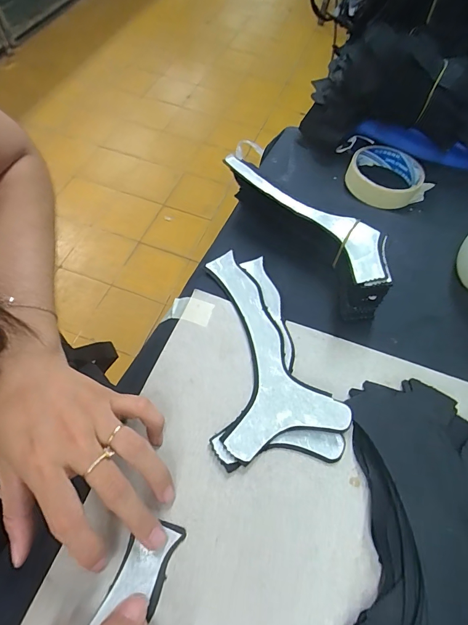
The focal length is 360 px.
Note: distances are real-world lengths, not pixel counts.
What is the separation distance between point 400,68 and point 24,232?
1.348ft

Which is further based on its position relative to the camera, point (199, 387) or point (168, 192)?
point (168, 192)

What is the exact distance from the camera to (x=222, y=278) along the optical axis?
0.34 meters

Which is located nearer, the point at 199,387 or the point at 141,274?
the point at 199,387

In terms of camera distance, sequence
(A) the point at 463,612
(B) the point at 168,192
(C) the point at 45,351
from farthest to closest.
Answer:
(B) the point at 168,192
(C) the point at 45,351
(A) the point at 463,612

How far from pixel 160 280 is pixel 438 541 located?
1.10 meters

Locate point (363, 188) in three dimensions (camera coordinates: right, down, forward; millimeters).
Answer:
(148, -142, 417)

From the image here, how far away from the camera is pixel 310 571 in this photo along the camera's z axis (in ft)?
0.77

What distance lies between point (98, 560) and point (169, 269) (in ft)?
3.56

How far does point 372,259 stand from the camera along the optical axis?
1.008 feet

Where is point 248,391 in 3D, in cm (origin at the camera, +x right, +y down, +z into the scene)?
(1.2, 6.3, 29.2)

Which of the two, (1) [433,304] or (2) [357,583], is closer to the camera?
(2) [357,583]

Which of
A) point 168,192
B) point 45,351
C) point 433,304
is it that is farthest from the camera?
point 168,192

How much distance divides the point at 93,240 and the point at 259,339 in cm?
116.1

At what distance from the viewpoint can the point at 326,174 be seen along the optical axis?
450 mm

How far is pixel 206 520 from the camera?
24.8 centimetres

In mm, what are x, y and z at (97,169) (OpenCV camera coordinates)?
(-563, -588, 1499)

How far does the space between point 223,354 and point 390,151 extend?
33.2 centimetres

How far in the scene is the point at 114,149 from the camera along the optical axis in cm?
152.5

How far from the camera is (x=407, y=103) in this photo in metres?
0.41

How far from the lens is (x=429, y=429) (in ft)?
0.86

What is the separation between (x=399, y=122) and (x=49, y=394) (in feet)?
1.52

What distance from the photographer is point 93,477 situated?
8.77 inches
